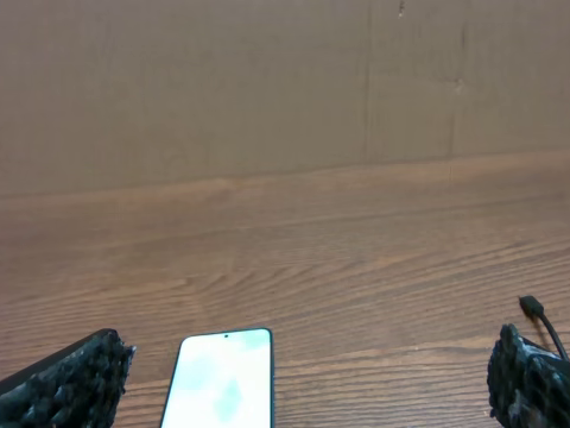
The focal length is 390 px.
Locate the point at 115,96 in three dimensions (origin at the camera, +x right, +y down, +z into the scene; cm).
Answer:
(-24.0, -16.7, 56.7)

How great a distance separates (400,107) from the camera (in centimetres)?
59.2

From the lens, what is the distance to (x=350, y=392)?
27.3 cm

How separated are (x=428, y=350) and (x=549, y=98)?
20.74 inches

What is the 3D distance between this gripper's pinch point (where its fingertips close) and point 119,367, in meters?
0.05

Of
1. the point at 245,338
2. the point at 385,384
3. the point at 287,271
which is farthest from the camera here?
the point at 287,271

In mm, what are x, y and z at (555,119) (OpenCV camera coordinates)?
(454, -159, 611)

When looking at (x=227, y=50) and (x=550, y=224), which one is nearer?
(x=550, y=224)

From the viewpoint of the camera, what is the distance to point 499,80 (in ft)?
1.90

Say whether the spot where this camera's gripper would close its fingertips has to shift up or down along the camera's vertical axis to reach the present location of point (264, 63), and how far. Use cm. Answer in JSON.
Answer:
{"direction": "up", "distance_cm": 24.9}

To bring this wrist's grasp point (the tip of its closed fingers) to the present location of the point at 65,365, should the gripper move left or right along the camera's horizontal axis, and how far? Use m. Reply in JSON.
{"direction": "left", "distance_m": 0.049}

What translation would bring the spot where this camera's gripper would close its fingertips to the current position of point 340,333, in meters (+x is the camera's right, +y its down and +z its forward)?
(0.041, 0.066, 0.226)

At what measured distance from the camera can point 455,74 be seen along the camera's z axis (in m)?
0.57

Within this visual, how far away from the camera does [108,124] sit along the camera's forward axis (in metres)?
0.58

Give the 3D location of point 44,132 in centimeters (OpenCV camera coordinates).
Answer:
(-34.9, -11.9, 58.5)

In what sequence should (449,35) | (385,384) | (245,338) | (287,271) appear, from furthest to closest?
(449,35)
(287,271)
(245,338)
(385,384)

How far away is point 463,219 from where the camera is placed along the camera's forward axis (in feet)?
1.50

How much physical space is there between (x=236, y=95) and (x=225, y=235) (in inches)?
8.82

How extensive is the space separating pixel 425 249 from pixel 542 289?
117mm

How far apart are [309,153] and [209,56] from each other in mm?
204

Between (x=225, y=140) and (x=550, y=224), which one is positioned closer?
(x=550, y=224)

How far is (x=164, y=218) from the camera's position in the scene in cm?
52.6

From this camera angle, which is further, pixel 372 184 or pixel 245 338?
pixel 372 184

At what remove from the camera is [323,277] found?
38.7 cm

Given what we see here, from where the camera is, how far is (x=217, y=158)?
616mm

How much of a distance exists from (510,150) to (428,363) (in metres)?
0.50
